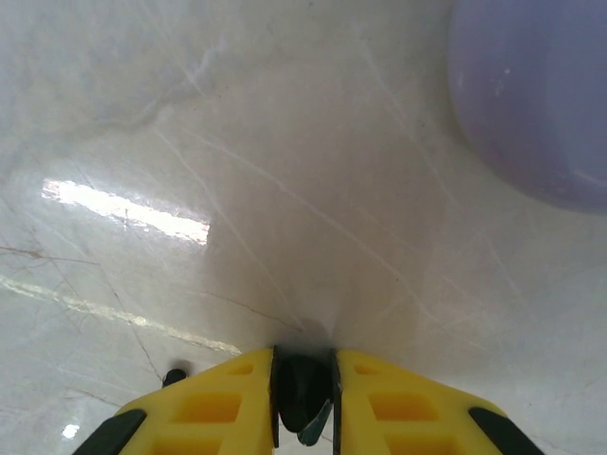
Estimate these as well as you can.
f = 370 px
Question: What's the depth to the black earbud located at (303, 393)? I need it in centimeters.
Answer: 8.5

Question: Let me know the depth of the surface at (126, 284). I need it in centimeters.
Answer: 8.5

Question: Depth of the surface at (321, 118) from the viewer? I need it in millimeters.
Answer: 65

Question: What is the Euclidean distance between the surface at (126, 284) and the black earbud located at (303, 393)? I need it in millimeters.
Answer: 48

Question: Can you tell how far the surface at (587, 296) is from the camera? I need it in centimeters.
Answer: 7.9

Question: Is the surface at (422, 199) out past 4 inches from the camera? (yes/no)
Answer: no

